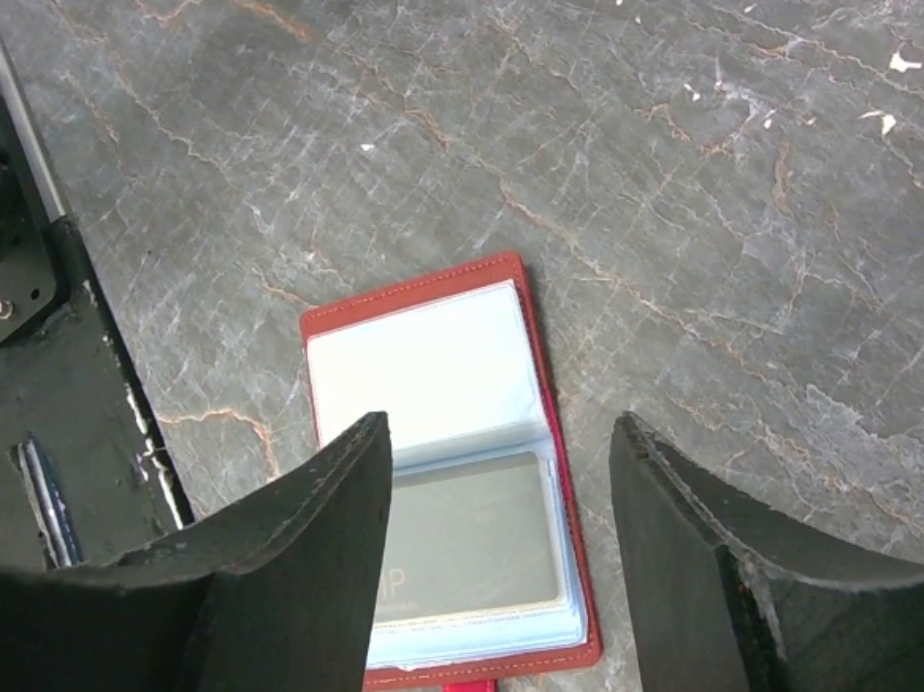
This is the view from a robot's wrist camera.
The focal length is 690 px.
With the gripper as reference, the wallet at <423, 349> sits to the left.
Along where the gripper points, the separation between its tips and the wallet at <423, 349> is 3.7 in.
